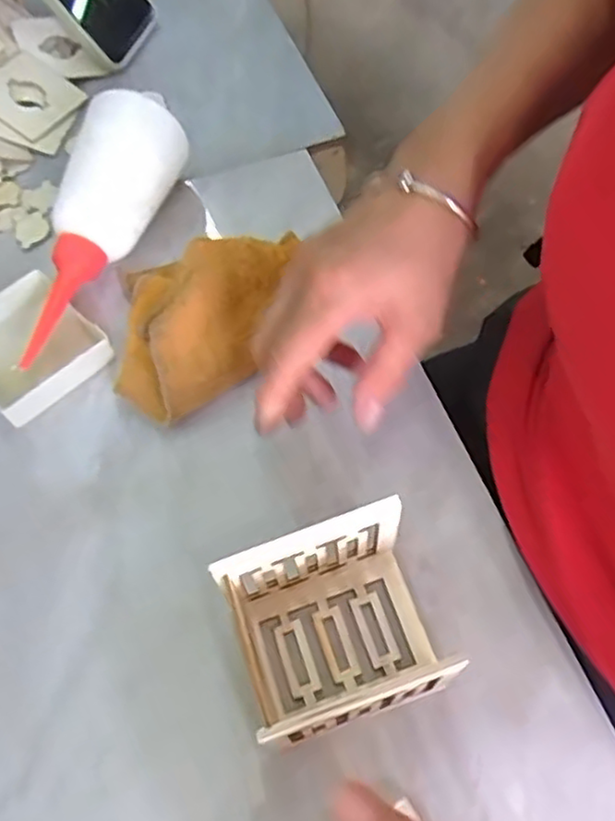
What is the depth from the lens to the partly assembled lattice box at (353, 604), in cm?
28.6
